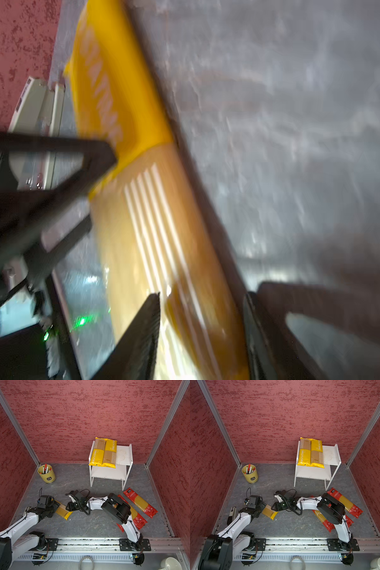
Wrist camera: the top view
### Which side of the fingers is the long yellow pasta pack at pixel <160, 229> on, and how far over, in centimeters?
Left by 1.8 centimeters

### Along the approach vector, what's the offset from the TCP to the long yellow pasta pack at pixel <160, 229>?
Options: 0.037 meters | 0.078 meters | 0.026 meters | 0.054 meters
0.026 meters

